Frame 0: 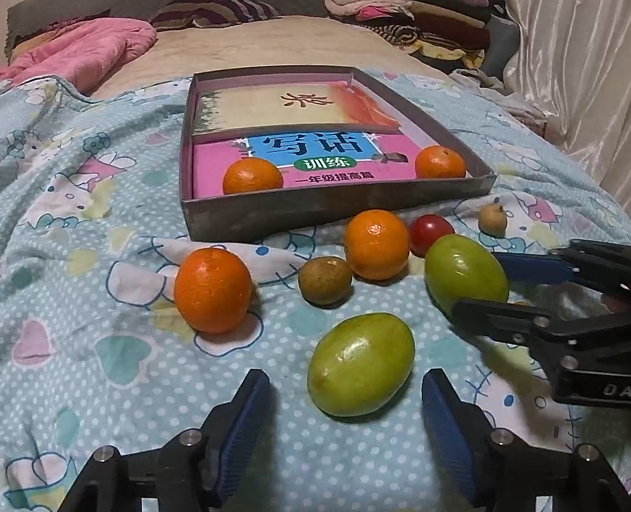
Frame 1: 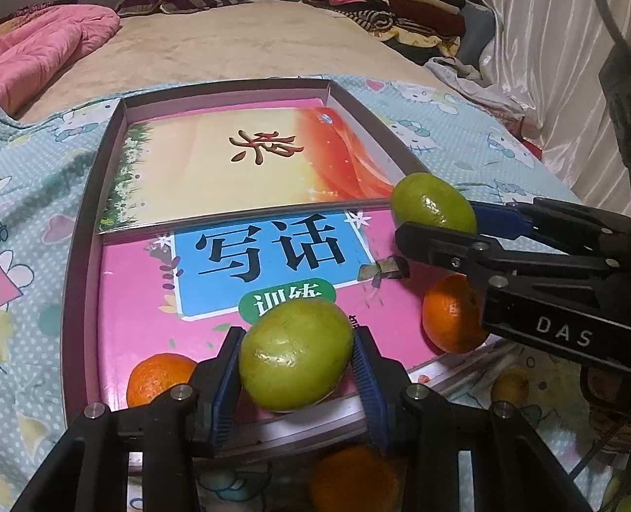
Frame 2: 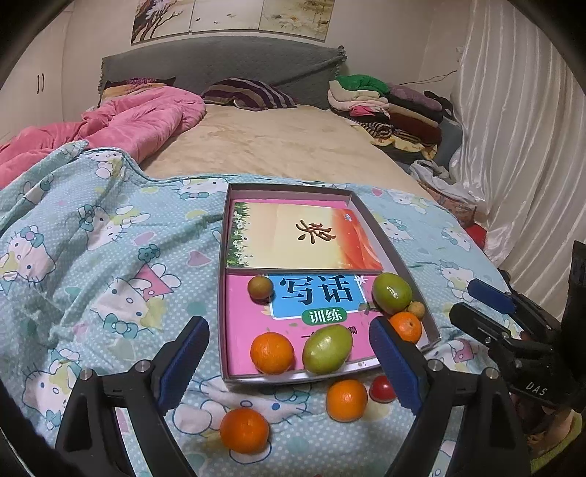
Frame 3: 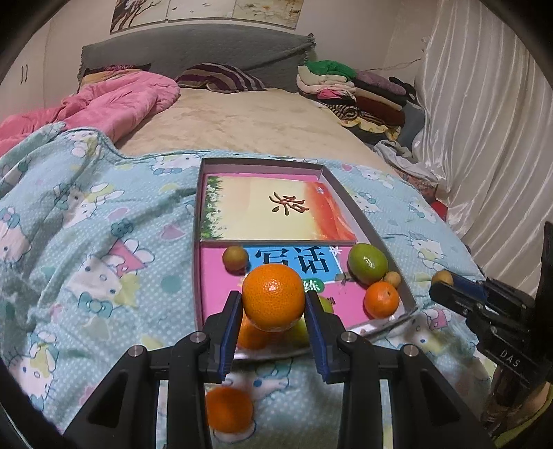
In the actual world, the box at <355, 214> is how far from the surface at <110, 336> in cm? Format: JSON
{"answer_cm": 34.7}
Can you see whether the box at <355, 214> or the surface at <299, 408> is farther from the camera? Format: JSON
{"answer": "box at <355, 214>"}
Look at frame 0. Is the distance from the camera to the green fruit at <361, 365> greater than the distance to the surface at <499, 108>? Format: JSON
{"answer": false}
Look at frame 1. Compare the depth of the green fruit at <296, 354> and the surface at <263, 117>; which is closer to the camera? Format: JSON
{"answer": "green fruit at <296, 354>"}
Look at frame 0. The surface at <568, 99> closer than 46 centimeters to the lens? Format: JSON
{"answer": false}
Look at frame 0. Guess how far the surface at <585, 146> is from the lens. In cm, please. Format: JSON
{"answer_cm": 100.0}
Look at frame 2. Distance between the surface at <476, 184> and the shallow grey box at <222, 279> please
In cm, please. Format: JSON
{"answer_cm": 178.0}
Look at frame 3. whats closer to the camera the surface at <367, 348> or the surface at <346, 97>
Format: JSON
{"answer": "surface at <367, 348>"}
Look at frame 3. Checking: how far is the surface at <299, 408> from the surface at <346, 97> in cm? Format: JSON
{"answer_cm": 170.1}
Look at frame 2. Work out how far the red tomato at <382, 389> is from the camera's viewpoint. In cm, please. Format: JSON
{"answer_cm": 17.0}
